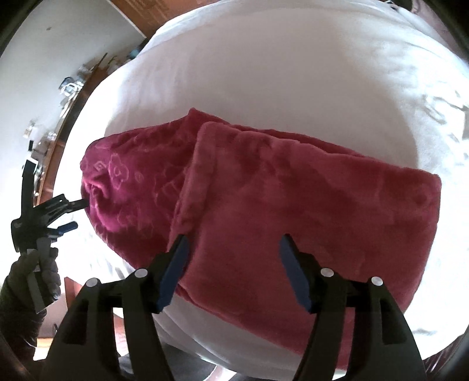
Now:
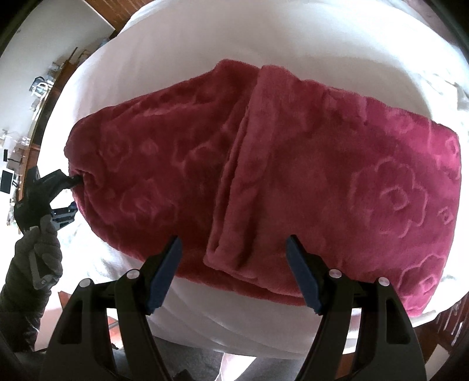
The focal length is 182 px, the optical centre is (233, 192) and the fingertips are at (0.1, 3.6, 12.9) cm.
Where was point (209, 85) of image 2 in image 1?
[180, 131]
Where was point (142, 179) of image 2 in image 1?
[133, 201]
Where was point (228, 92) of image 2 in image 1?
[191, 141]
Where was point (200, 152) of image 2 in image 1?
[167, 188]
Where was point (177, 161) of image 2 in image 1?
[154, 192]
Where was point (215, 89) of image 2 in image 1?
[183, 137]
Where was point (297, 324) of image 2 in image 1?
[253, 346]
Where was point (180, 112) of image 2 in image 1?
[159, 152]
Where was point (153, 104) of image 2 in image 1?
[145, 139]
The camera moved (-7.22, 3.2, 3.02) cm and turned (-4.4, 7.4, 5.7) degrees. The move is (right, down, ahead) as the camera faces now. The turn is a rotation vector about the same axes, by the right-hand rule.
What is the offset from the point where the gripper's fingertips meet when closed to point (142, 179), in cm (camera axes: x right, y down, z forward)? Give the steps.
Same point in image 1: (133, 201)
Lens distortion: too large to triangulate
Depth ≈ 20.3 cm
Right of the camera ≈ -11.1 cm
Down from the camera ≈ -1.6 cm
Offset = (right, down, depth) − fingertips = (-11.1, -1.6, 20.3) − (0.1, 3.6, 12.9) = (-11.2, -5.2, 7.4) cm
Between the fingers? no
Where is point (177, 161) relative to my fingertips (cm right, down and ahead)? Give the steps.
Same point in image 1: (154, 192)
Lens distortion: small
With the camera's turn undone = (154, 192) rotated by (4.4, -7.4, -5.7) degrees = (124, 187)
Parallax in x = 124 − 177 = -53 px
Pixels from centre = 124 − 233 = -109 px
Depth = (focal length × move right − pixels from centre × move ahead) / parallax = (182 × (-7.22) − (-109) × 3.02) / (-53) = (-1314.04 − (-329.18)) / (-53) = -984.86 / (-53) = 18.6 cm
Right of the camera ≈ -5.9 cm
Down from the camera ≈ -3.3 cm
Offset = (right, down, depth) − fingertips = (-5.9, -3.3, 18.6) − (0.1, 3.6, 12.9) = (-6.0, -6.9, 5.7) cm
Between the fingers? no
